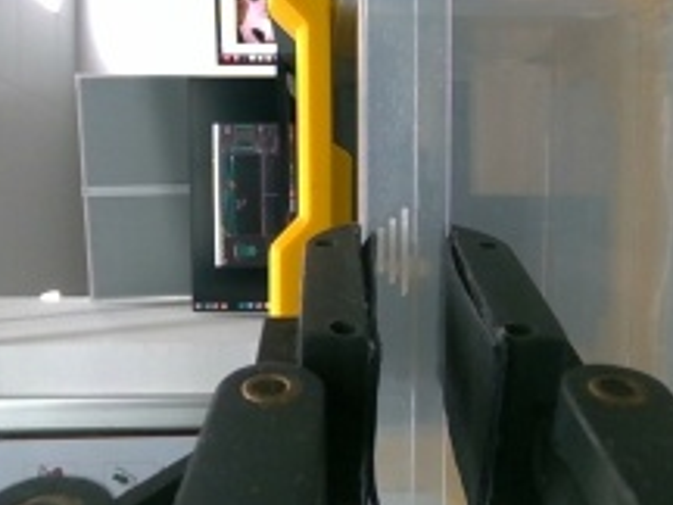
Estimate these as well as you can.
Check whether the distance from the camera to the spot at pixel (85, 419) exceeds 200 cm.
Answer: no
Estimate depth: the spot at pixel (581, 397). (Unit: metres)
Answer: 0.072 m
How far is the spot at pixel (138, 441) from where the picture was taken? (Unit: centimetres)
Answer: 133.1 cm
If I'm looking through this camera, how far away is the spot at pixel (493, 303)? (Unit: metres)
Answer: 0.082 m
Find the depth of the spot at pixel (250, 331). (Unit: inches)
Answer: 57.1 in
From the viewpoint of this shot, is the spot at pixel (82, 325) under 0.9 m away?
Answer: no
